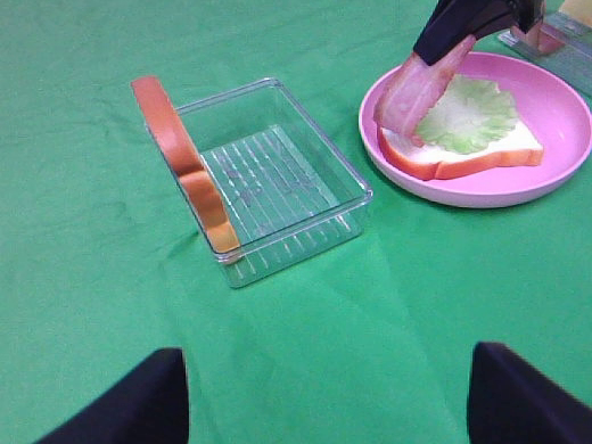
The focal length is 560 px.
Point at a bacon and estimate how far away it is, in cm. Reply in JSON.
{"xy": [417, 84], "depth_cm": 46.1}
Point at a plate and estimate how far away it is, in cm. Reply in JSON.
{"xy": [551, 108], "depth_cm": 54.6}
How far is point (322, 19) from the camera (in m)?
0.713
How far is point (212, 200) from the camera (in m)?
0.405
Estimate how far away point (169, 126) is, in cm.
37.0
